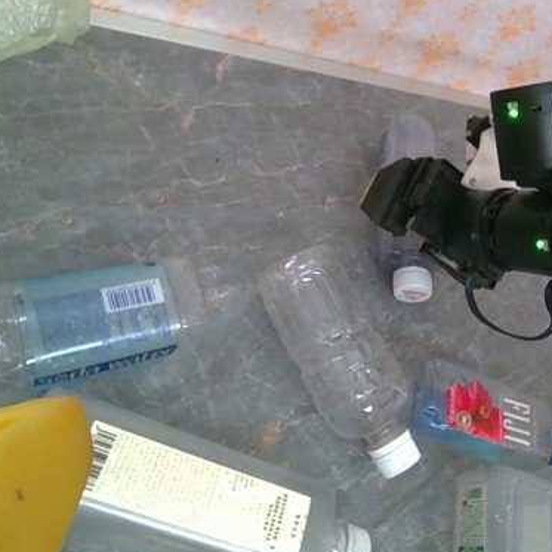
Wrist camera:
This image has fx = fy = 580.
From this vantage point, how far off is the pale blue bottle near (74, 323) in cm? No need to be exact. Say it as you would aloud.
thirty-one centimetres
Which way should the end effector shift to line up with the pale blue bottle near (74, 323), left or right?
left
